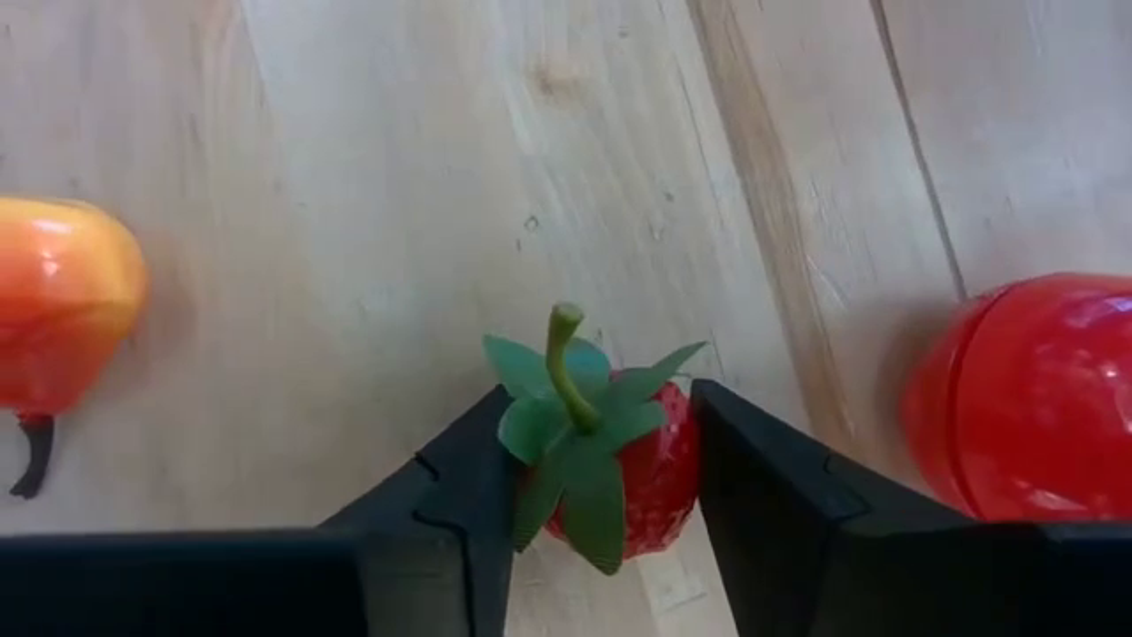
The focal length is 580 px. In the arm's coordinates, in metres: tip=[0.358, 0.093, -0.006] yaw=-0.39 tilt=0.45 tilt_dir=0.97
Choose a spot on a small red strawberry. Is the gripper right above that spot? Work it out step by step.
Small red strawberry: at (598, 427)
Where the gripper would land: (618, 413)
Gap right in the image ≈ -0.007 m
Gap up in the image ≈ -0.001 m
Image right, in the arm's axes = (cos(yaw), sin(yaw)) = (cos(-0.39), sin(-0.39)) = (0.925, -0.380)
Image up, in the arm's axes = (-sin(yaw), cos(yaw)) = (0.380, 0.925)
Move = gap right × image right + gap up × image up = -0.007 × (0.925, -0.380) + (-0.001) × (0.380, 0.925) = (-0.007, 0.002) m
Target = tip + move = (0.358, 0.093) + (-0.007, 0.002) = (0.351, 0.095) m
Distance to move = √((-0.007)² + 0.002²) = 0.007 m
Lined up (within 0.02 m)? 0.007 < 0.02, so yes
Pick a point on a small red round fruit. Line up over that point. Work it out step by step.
Small red round fruit: at (1016, 407)
Where the gripper would land: (618, 413)
Gap right in the image ≈ 0.062 m
Gap up in the image ≈ 0.002 m
Image right, in the arm's axes = (cos(yaw), sin(yaw)) = (cos(-0.39), sin(-0.39)) = (0.925, -0.380)
Image up, in the arm's axes = (-sin(yaw), cos(yaw)) = (0.380, 0.925)
Move = gap right × image right + gap up × image up = 0.062 × (0.925, -0.380) + 0.002 × (0.380, 0.925) = (0.058, -0.022) m
Target = tip + move = (0.358, 0.093) + (0.058, -0.022) = (0.416, 0.071) m
Distance to move = √(0.058² + (-0.022)²) = 0.062 m
Lined up before moving (within 0.02 m)? 0.062 ≥ 0.02, so no
